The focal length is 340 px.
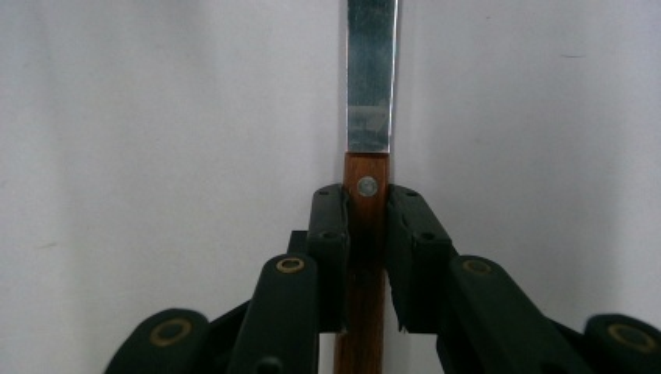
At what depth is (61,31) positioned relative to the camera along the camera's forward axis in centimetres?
9.8

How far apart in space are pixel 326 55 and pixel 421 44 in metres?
0.029

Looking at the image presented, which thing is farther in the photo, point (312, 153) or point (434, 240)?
point (312, 153)

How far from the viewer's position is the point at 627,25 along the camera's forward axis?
10.3 cm

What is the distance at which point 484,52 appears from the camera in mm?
103

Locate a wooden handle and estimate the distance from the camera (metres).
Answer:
(367, 167), 0.088 metres

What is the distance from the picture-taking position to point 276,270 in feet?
0.213

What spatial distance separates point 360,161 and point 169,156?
2.30 inches

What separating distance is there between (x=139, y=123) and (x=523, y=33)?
11.9 centimetres

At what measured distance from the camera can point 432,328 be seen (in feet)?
0.237

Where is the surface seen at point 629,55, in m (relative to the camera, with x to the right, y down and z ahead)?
(0.092, -0.041, 0.104)

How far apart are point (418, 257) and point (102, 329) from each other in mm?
103

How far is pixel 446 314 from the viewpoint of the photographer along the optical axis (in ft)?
0.222

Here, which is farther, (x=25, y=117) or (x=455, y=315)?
(x=25, y=117)

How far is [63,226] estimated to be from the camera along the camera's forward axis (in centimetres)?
10.3

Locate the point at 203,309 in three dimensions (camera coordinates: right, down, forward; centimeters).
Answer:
(-4.0, 3.9, 10.8)

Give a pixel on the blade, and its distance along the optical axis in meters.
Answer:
(371, 88), 0.086 meters

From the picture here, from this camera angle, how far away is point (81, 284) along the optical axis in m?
0.105
